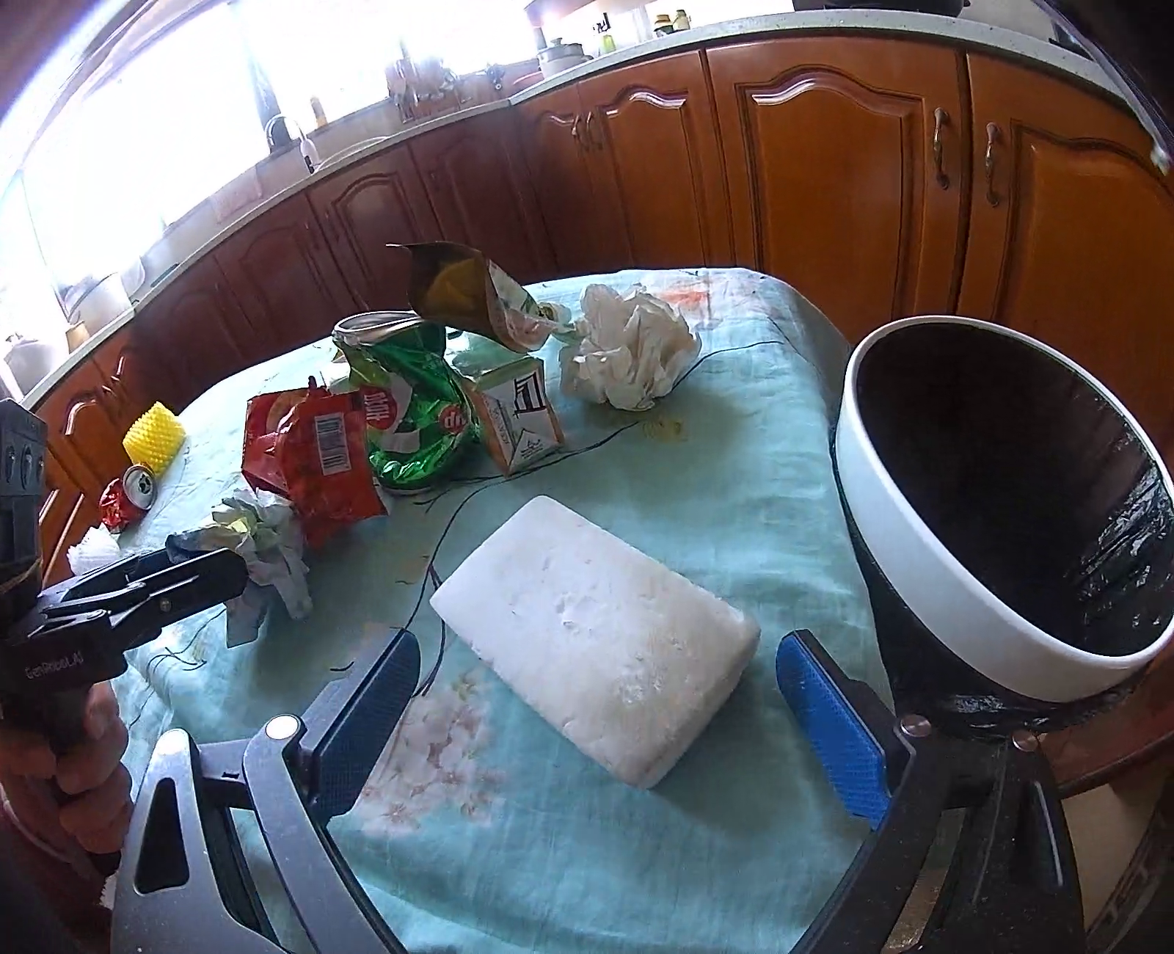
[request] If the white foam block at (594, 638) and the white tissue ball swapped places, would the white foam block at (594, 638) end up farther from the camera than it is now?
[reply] Yes
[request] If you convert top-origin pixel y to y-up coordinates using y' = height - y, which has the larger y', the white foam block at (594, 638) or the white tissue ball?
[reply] The white tissue ball
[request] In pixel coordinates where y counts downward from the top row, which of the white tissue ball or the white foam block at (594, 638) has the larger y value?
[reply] The white foam block
